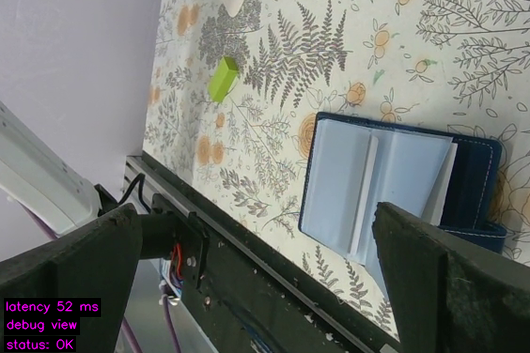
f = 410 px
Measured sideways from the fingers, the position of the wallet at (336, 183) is 5.8 centimeters right.
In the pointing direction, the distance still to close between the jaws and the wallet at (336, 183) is 10.0 centimeters.
